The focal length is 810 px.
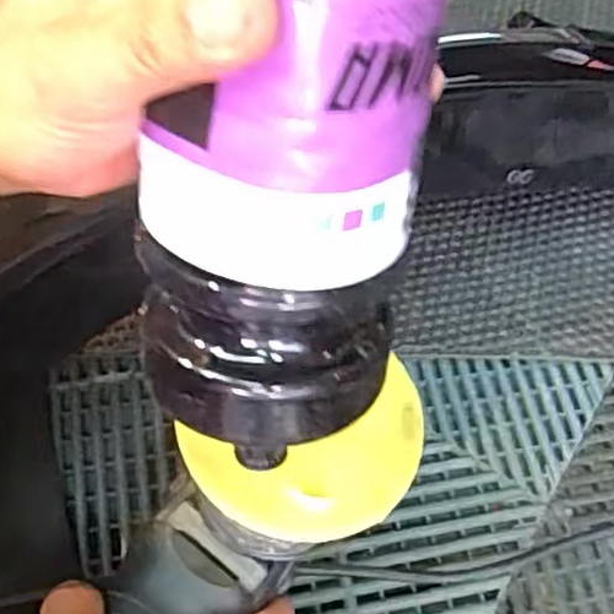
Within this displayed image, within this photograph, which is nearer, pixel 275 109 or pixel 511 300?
pixel 275 109

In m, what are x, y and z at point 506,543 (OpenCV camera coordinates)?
(0.127, 0.149, 0.508)

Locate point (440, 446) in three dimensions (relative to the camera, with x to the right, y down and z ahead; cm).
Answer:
(9.0, 9.3, 53.7)

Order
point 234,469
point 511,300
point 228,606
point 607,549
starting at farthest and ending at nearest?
point 511,300 → point 607,549 → point 228,606 → point 234,469

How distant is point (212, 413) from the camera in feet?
0.78

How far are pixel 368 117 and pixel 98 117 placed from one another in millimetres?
66

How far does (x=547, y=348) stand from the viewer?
572mm

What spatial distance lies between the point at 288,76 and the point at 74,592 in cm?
25.1

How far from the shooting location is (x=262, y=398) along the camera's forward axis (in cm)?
23.5

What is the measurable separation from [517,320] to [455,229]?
3.51 inches

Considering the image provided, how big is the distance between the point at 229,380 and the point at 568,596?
1.167 ft

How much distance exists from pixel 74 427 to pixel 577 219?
407 mm

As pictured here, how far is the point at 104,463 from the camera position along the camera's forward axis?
52.9cm

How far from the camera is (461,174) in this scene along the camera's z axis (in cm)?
51.4

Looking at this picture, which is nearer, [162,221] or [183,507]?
[162,221]

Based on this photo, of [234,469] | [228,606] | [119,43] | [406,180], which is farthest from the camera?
[228,606]

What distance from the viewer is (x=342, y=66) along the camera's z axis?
17.7 cm

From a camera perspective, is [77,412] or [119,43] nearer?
[119,43]

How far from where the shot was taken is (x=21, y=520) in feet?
1.58

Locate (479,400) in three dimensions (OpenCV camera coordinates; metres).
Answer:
(0.121, 0.065, 0.561)

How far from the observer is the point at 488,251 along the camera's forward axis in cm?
61.5

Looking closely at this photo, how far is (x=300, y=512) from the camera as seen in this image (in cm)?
30.4

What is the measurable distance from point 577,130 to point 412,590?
0.31m
